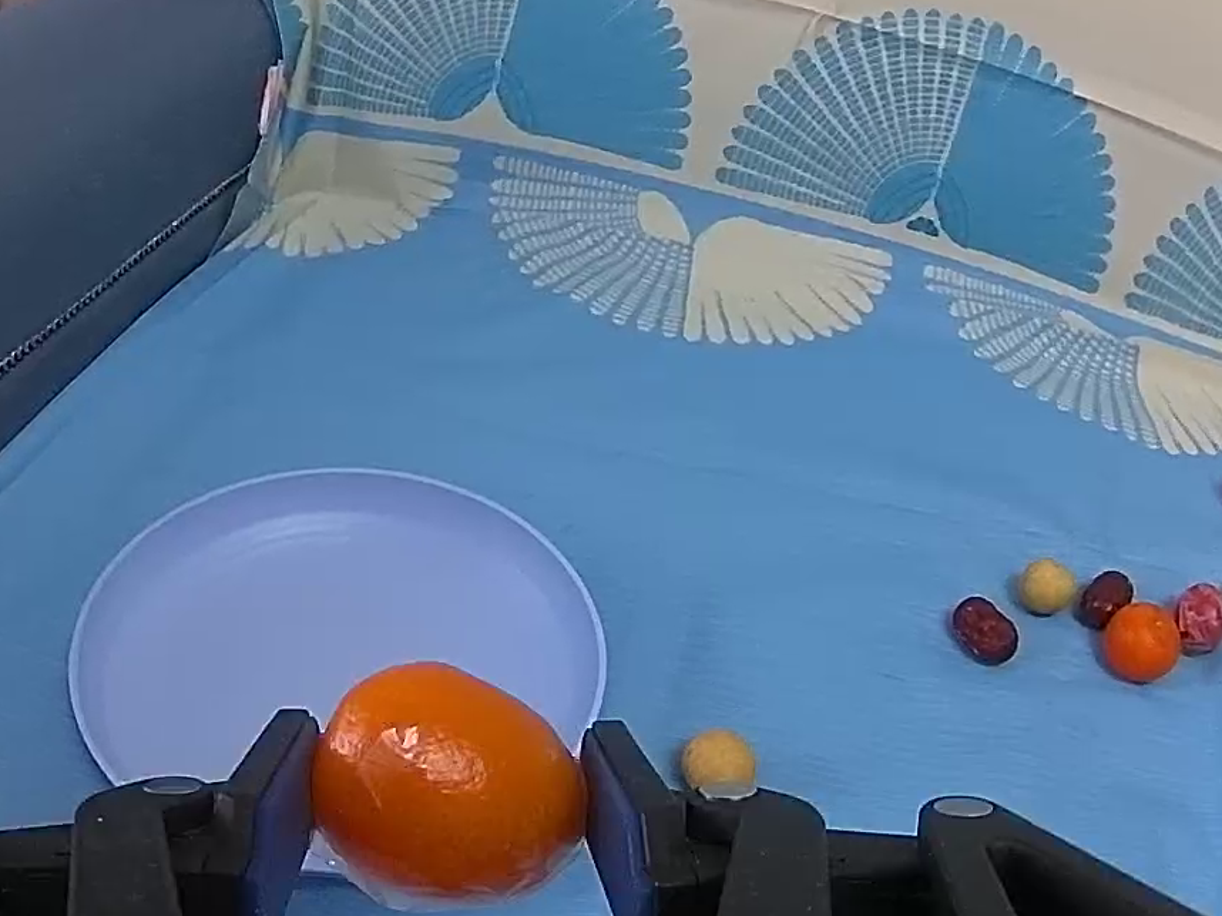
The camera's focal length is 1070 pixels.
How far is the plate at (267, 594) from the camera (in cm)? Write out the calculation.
True size: about 20.2 cm
Edge pixels: (72, 642), (588, 595)
Size in pixels = sqrt((588 - 72)^2 + (642 - 595)^2) = 518 px
Depth = focal length * true size / size in pixels = 1070 * 20.2 / 518 = 41.7 cm
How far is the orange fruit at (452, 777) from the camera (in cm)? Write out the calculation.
True size: about 2.8 cm
Edge pixels: (425, 894), (476, 678)
Size in pixels = sqrt((476 - 425)^2 + (894 - 678)^2) = 222 px
Depth = focal length * true size / size in pixels = 1070 * 2.8 / 222 = 13.5 cm
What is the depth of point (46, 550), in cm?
44.7
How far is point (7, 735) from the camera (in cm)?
37.2
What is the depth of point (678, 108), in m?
0.675
